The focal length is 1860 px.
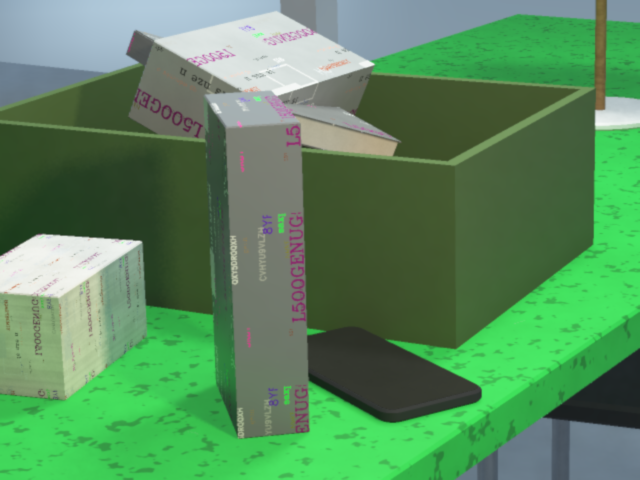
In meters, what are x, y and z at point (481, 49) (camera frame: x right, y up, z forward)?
(0.192, 0.226, 2.213)

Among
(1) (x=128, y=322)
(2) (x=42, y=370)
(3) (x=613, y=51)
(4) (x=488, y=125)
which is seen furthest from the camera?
(3) (x=613, y=51)

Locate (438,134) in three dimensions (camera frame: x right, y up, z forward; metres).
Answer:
(0.091, 0.081, 1.431)

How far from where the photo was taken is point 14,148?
1306 mm

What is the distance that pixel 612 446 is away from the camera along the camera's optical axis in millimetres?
3481

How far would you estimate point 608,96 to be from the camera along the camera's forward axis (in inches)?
75.99

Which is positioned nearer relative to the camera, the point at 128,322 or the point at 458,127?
the point at 128,322

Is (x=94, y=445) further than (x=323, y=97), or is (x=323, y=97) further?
(x=323, y=97)

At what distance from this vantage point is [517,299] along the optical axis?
1.27 m

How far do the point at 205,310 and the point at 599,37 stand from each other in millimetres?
689

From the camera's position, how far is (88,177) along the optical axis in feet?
4.21

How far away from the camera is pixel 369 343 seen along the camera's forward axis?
1174 millimetres

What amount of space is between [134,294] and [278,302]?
7.68 inches

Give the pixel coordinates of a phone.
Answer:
[384, 376]

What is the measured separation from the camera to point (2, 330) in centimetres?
111.2

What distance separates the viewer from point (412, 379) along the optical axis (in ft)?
3.64

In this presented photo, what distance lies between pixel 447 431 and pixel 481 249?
18.7cm

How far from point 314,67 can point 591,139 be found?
8.31 inches
